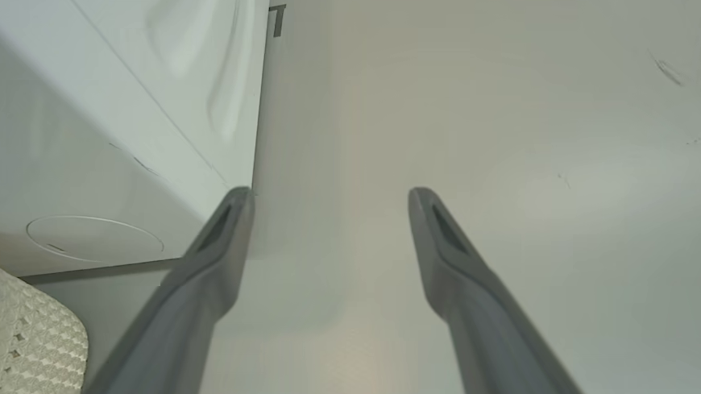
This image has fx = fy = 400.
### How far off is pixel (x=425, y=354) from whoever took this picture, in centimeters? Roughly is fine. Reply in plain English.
From where the picture was taken, pixel (x=425, y=354) is about 35 centimeters away.

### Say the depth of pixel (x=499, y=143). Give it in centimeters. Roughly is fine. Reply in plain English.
In this image, the depth of pixel (x=499, y=143) is roughly 45 centimeters.

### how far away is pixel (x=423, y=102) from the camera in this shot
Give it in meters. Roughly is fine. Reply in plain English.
In this image, the depth of pixel (x=423, y=102) is roughly 0.51 meters.

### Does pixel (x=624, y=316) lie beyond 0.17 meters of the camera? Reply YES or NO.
YES

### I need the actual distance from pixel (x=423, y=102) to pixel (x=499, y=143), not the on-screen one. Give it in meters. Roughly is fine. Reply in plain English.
Pixel (x=423, y=102) and pixel (x=499, y=143) are 0.11 meters apart.

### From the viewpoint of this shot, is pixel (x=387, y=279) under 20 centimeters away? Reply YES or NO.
NO

